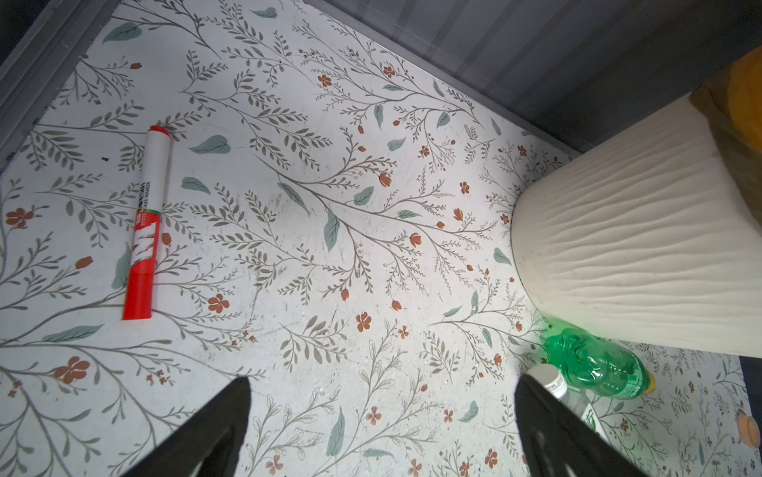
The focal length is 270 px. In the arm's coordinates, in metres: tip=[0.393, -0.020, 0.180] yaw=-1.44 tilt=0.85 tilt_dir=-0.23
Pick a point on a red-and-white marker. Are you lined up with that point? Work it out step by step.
Red-and-white marker: pixel (157, 136)
Spot straight below the gripper: (309, 356)
Gap right in the image: about -0.137 m
Gap up in the image: about 0.161 m
Image right, in the arm's axes = (cos(yaw), sin(yaw)) = (cos(-1.44), sin(-1.44)) = (0.130, -0.991)
Image up, in the arm's axes = (-sin(yaw), cos(yaw)) = (0.991, 0.130)
Move = gap right * image right + gap up * image up = -0.137 * (0.130, -0.991) + 0.161 * (0.991, 0.130) = (0.142, 0.157) m
Goal = tip + move = (0.393, -0.020) + (0.142, 0.157) = (0.535, 0.137) m
Distance to move = sqrt(0.142^2 + 0.157^2) = 0.212 m
Lined up (within 0.02 m)? 0.212 >= 0.02, so no
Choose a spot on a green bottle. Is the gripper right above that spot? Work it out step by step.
Green bottle: pixel (599, 366)
Spot straight below the gripper: (309, 356)
Gap right in the image: about 0.309 m
Gap up in the image: about -0.017 m
Image right, in the arm's axes = (cos(yaw), sin(yaw)) = (cos(-1.44), sin(-1.44)) = (0.130, -0.991)
Image up, in the arm's axes = (-sin(yaw), cos(yaw)) = (0.991, 0.130)
Move = gap right * image right + gap up * image up = 0.309 * (0.130, -0.991) + (-0.017) * (0.991, 0.130) = (0.023, -0.308) m
Goal = tip + move = (0.393, -0.020) + (0.023, -0.308) = (0.416, -0.328) m
Distance to move = sqrt(0.023^2 + (-0.308)^2) = 0.309 m
Lined up (within 0.02 m)? 0.309 >= 0.02, so no
